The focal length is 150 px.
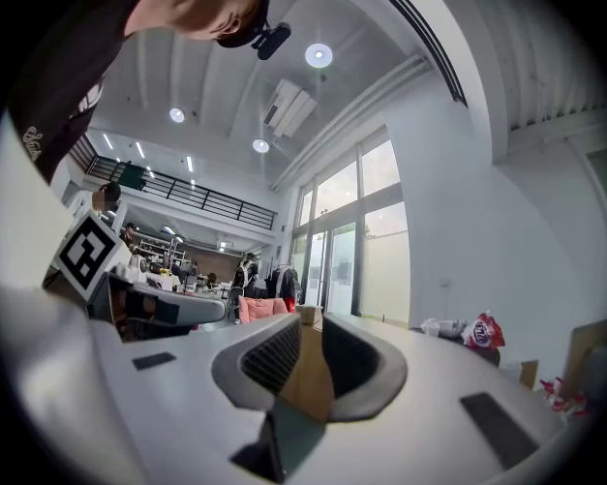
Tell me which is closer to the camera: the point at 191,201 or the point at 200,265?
the point at 191,201

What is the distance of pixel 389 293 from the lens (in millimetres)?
1776

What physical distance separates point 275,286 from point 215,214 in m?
2.843

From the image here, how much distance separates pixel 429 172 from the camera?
1.326 metres

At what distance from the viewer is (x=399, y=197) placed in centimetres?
198.8

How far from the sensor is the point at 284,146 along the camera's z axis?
4082 millimetres

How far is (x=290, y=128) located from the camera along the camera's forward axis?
3.529m

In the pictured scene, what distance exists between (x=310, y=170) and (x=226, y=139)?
324.0 centimetres

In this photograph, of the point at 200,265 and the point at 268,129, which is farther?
the point at 200,265

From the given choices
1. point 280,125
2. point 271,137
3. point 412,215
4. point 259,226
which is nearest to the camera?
point 412,215

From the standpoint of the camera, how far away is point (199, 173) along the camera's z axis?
162.33 inches

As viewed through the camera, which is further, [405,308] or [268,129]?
[268,129]

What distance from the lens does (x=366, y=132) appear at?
2.747 m

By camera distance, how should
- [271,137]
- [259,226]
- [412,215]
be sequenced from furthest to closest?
[259,226] → [271,137] → [412,215]

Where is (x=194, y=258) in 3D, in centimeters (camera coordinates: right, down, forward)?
(-493.9, 75.9, 576.4)

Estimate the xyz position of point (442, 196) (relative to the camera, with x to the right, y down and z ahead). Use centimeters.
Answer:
(154.4, -51.3, 117.4)

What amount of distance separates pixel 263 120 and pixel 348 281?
4.132 meters

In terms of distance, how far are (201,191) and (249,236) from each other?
2202 millimetres

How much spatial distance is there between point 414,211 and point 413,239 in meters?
0.353

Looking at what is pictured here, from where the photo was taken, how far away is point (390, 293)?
1.764m

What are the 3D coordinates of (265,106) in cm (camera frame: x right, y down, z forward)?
(-105.8, -360.1, 294.4)

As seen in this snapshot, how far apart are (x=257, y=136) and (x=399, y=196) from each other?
4407 millimetres

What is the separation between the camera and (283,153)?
4411 mm
